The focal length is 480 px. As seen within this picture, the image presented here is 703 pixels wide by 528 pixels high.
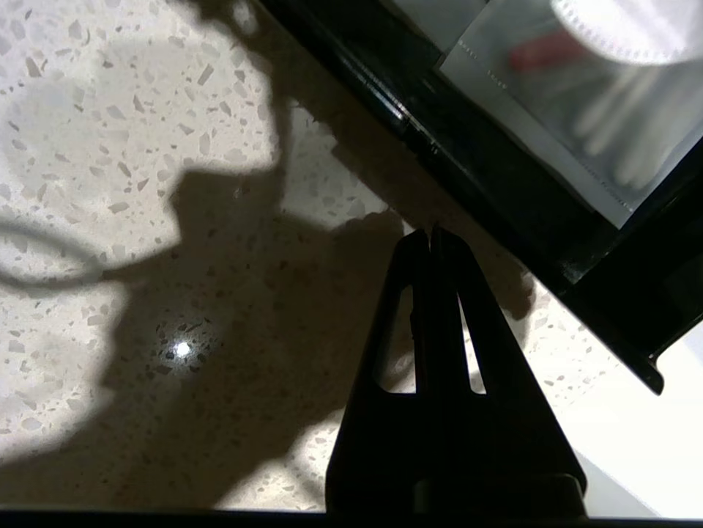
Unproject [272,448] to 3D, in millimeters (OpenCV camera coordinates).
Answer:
(-30, 71, 185)

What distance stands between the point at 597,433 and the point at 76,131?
392 mm

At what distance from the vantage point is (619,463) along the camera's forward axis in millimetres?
376

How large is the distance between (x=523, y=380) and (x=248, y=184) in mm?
101

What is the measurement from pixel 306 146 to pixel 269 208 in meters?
0.023

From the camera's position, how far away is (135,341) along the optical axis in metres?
0.166

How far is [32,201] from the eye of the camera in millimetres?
148

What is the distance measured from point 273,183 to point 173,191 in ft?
0.097

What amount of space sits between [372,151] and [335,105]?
0.017 m

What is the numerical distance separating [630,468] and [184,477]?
1.195 feet

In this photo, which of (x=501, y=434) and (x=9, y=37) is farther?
(x=9, y=37)

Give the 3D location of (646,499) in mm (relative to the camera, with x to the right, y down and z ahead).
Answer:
(257, 204, 391)

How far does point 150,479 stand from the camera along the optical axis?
188 mm

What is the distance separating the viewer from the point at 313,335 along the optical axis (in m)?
0.168

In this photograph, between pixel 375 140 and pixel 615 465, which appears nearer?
pixel 375 140

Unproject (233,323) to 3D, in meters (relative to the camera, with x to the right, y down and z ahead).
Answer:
(-0.040, 0.020, 0.165)

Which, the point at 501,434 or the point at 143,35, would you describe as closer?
the point at 501,434

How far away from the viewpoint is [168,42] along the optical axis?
0.134m

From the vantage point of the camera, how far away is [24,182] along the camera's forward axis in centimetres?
14.6

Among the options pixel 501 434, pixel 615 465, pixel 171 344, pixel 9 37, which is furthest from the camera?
pixel 615 465

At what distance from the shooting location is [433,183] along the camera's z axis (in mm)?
151

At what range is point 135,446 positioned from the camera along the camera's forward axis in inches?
7.18

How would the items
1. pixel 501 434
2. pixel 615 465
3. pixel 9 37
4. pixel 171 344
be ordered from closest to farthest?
pixel 501 434 < pixel 9 37 < pixel 171 344 < pixel 615 465
